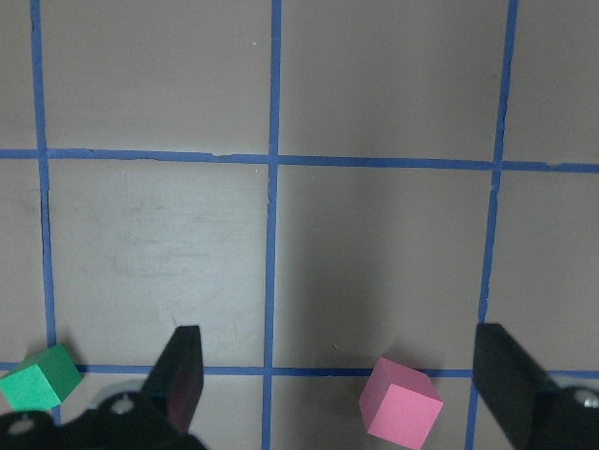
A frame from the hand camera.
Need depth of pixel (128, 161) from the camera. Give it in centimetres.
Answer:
About 47.0 centimetres.
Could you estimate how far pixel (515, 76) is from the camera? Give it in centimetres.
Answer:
About 46.6 centimetres.
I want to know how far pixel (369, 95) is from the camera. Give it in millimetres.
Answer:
About 466 millimetres.
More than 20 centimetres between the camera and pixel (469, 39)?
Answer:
Yes.
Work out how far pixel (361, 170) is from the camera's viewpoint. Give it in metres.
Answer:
About 0.477 metres.
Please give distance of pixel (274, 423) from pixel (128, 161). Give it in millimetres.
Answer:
About 332 millimetres.
